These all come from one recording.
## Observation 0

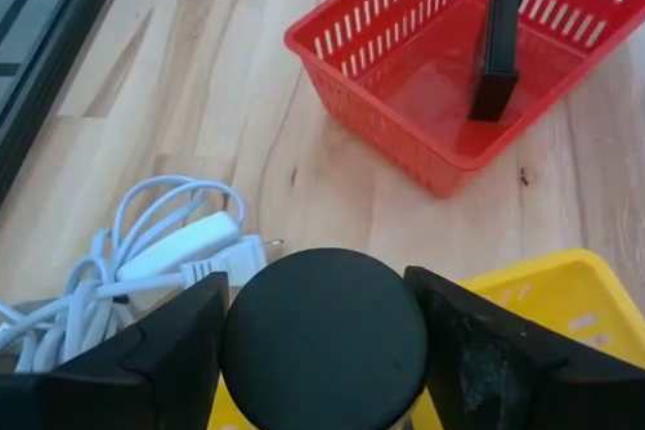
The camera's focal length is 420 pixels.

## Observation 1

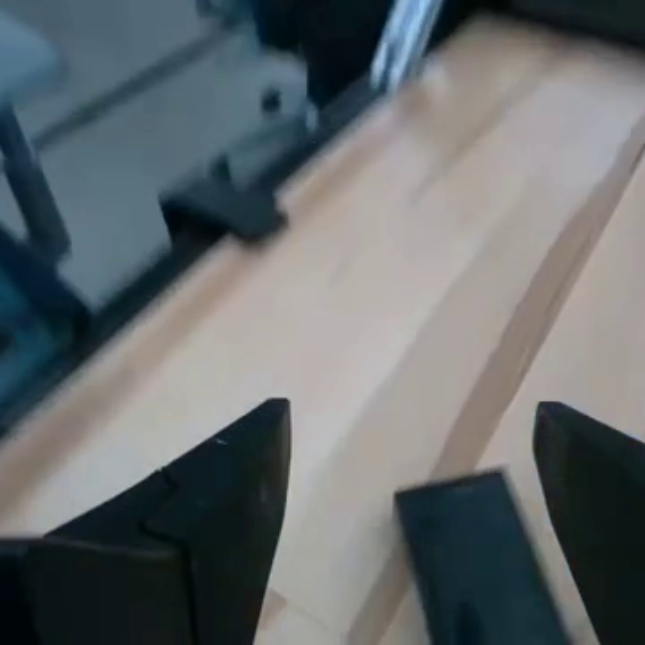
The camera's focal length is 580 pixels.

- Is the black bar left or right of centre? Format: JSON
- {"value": "right"}
